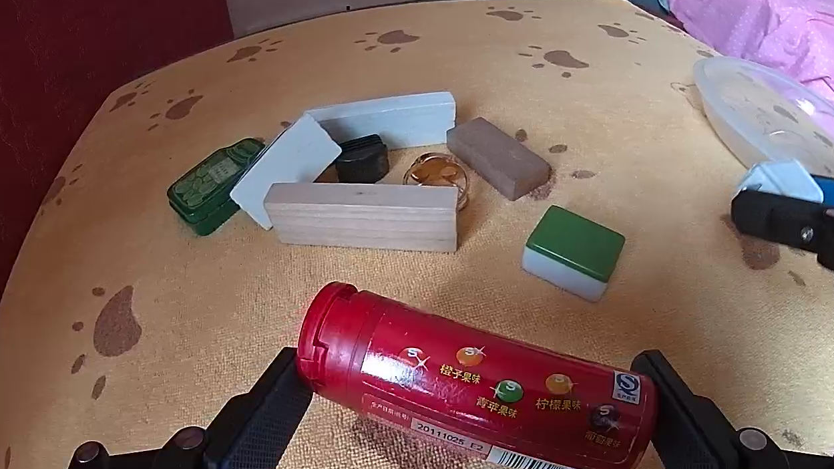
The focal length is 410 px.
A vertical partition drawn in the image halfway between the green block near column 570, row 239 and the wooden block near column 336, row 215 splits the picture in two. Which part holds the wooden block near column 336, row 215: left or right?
Left.
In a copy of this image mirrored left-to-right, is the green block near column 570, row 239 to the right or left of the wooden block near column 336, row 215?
Left.
